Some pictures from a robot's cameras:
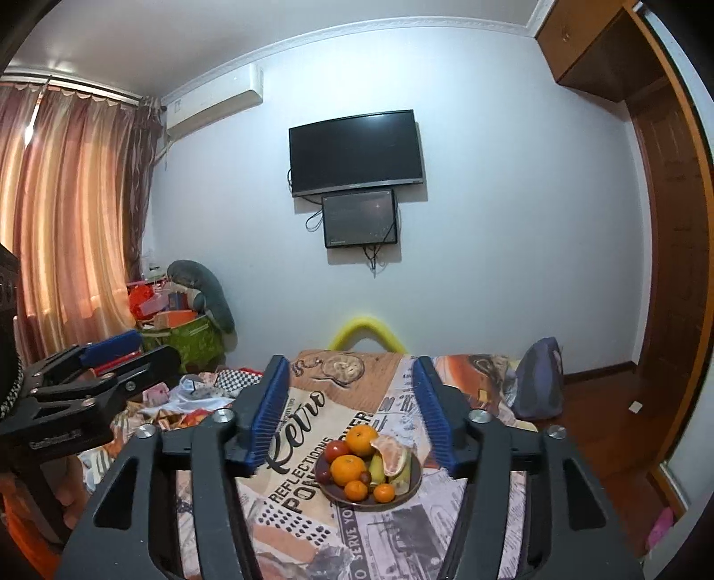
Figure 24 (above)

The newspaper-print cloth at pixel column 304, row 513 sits 0.34m from the camera.
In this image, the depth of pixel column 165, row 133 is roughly 1.64m.
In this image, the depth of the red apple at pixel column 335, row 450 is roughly 0.45m.
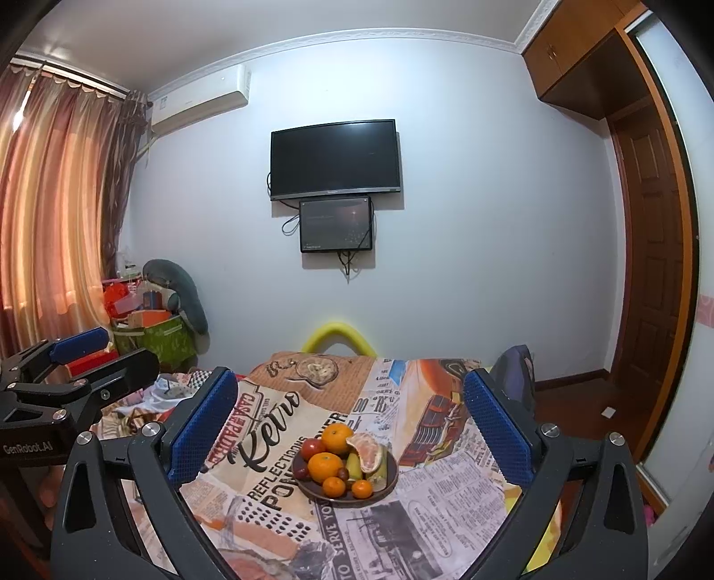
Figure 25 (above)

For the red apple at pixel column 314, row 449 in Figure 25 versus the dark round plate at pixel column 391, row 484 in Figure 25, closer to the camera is the dark round plate.
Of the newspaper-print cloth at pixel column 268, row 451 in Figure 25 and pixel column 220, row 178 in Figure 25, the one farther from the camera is pixel column 220, row 178 in Figure 25.
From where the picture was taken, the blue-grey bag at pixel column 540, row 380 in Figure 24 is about 1.17m away.
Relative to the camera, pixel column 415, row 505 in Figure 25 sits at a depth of 0.35m.
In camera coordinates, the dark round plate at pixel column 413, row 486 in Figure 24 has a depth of 0.37m.
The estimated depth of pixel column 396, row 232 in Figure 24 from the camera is 1.39m.
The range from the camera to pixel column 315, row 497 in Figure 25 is 0.37m.
